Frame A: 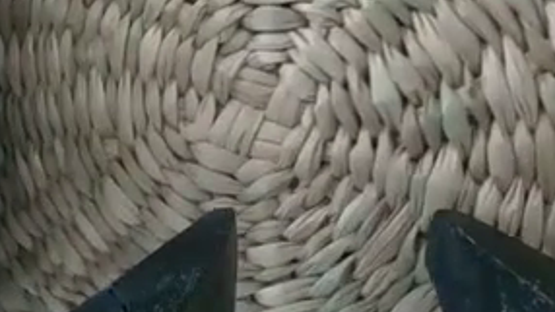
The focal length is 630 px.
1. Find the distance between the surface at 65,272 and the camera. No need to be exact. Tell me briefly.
The depth of the surface at 65,272 is 16 centimeters.
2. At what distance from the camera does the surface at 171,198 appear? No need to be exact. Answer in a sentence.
The camera sees the surface at 171,198 at a depth of 14 centimeters.
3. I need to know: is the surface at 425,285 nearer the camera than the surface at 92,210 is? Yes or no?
yes
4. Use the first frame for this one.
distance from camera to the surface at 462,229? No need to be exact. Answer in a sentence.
From where the picture was taken, the surface at 462,229 is about 10 centimeters away.
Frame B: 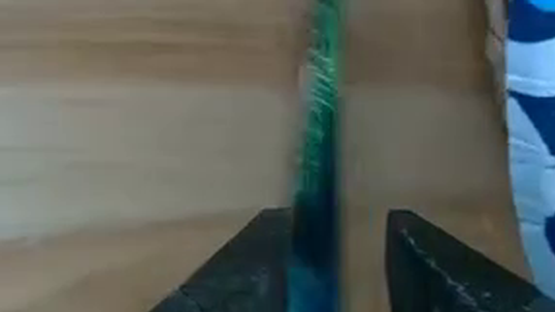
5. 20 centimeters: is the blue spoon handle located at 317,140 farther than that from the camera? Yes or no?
no
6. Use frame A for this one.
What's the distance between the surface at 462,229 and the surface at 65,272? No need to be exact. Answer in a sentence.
The segment joining the surface at 462,229 and the surface at 65,272 has a length of 10 centimeters.
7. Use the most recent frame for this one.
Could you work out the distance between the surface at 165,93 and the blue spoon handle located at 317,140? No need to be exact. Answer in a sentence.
The distance of the surface at 165,93 from the blue spoon handle located at 317,140 is about 3 centimeters.
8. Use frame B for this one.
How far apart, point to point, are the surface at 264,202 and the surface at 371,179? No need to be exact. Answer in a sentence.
The surface at 371,179 lies at a distance from the surface at 264,202 of about 2 centimeters.
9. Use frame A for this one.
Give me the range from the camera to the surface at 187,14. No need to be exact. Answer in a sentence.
The camera is separated from the surface at 187,14 by 13 centimeters.
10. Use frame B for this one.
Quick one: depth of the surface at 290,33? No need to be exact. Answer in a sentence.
The camera is separated from the surface at 290,33 by 11 centimeters.
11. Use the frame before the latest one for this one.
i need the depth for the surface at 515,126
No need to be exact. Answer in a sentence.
The camera is separated from the surface at 515,126 by 11 centimeters.
